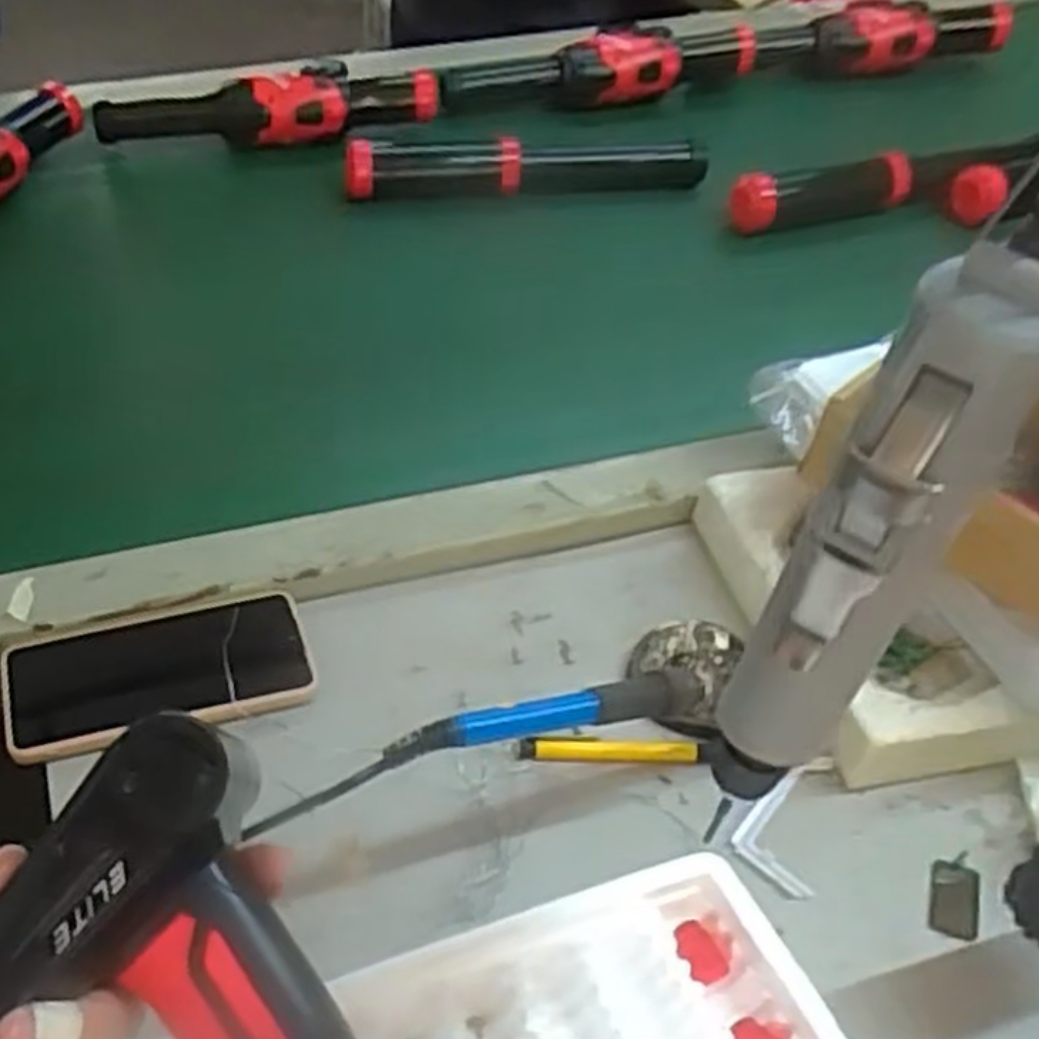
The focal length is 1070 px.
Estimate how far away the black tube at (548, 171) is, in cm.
90.7
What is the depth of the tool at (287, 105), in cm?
95.1
